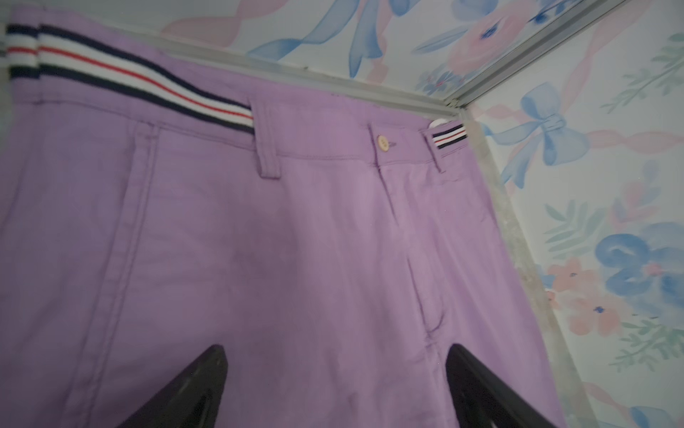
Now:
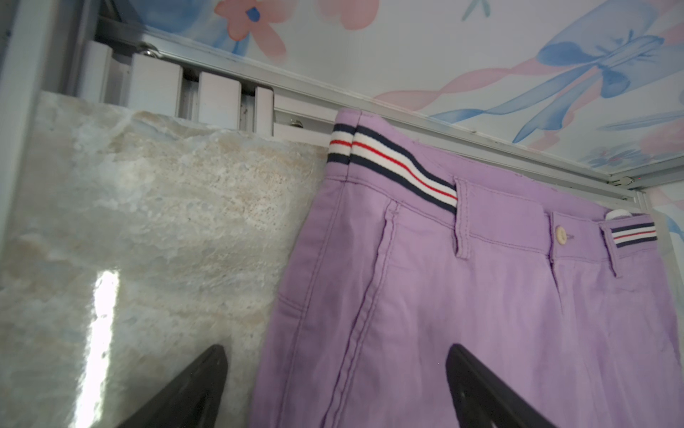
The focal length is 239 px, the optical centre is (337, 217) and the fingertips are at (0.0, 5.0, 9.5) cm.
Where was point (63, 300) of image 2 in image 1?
out of view
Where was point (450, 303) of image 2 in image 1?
[260, 224]
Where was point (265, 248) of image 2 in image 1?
out of view
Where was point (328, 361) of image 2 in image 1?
[59, 333]
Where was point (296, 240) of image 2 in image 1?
out of view
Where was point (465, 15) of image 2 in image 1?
out of view
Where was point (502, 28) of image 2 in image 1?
out of view
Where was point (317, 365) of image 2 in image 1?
[36, 341]
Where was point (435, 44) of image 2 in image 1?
out of view
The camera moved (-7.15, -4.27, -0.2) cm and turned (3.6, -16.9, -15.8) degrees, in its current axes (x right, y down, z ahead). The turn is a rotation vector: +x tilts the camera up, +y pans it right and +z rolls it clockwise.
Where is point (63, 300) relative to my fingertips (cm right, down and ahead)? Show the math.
Same point in image 1: out of view, so can't triangulate
Depth ≈ 7.9 cm
Right of the camera ≈ -9.1 cm
Down from the camera ≈ 2.6 cm
From the fingertips = (right, down, depth) - fingertips = (-9.1, 2.6, 7.9) - (0.0, 5.0, 9.5) = (-9.1, -2.4, -1.6) cm
Between the fingers? no
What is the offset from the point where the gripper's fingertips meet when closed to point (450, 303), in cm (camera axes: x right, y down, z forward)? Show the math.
Same point in image 1: (260, 224)
Lens distortion: small
Corrected for the turn = (260, 224) rotated by (-3.6, 16.9, 15.8) degrees = (331, 227)
Shift in x = 331 - 450 = -119 px
Pixels from centre = 331 - 337 = -6 px
Depth = (focal length * move right - pixels from centre * move ahead) / shift = (239 * (-7.15) - (-6) * (-0.2)) / (-119) = (-1708.85 - 1.2) / (-119) = -1710.05 / (-119) = 14.4 cm
Right of the camera ≈ 6.8 cm
Down from the camera ≈ 4.8 cm
From the fingertips = (right, down, depth) - fingertips = (6.8, 4.8, 14.4) - (0.0, 5.0, 9.5) = (6.8, -0.2, 4.9) cm
Between the fingers? no
